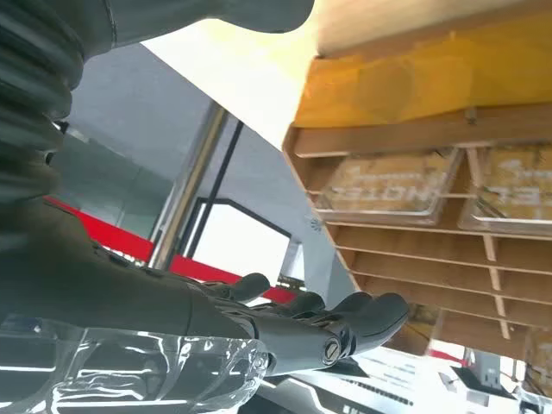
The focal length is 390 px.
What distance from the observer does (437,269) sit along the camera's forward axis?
0.671ft

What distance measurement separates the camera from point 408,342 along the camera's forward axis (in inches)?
8.37

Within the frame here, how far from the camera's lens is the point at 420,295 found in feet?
0.75

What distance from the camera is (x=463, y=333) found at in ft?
0.72

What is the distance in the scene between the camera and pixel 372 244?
0.21 meters

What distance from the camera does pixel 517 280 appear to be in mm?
177
